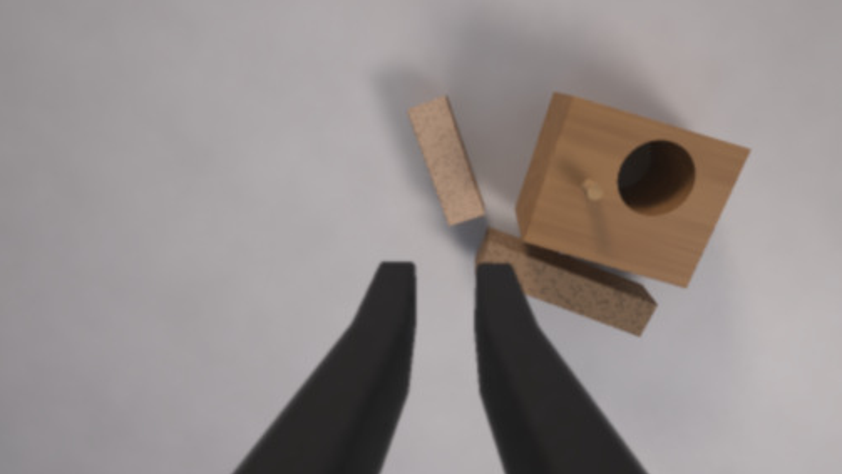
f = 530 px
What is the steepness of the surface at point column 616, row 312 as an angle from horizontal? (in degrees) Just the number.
0
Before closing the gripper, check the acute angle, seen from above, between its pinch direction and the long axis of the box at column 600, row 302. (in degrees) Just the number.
19
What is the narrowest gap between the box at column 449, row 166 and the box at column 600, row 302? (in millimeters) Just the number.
13
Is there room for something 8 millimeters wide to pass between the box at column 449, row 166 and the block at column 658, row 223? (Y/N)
Y
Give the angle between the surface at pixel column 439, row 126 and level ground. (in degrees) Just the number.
0
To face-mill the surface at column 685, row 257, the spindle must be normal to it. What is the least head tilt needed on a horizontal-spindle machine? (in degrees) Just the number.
90
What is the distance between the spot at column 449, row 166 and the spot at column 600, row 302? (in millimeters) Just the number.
109
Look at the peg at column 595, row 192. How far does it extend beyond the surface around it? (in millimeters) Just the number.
14
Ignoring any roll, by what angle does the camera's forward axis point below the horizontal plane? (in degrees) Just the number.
72
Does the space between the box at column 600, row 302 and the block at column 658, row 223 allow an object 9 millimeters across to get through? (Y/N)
Y
